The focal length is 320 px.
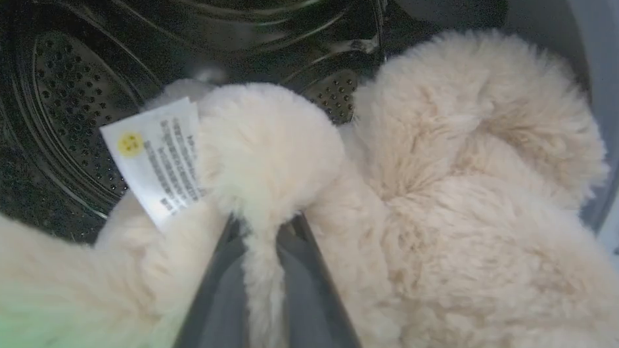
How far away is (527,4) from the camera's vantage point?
0.392 ft

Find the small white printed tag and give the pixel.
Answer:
[158,157]

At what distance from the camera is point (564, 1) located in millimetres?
105

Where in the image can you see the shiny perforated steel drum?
(64, 99)

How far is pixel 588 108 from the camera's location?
12.5 centimetres

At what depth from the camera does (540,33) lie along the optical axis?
4.91 inches

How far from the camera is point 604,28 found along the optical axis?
0.354 ft

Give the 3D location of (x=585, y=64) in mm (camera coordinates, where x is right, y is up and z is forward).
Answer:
(94, 38, 117)

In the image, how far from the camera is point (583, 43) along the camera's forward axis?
0.364 feet

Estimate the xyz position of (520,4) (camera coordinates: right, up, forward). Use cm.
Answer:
(7.6, 6.1, 12.3)

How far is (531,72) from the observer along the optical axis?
0.122 meters

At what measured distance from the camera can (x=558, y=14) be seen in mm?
111

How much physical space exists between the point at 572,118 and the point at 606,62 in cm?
2.1
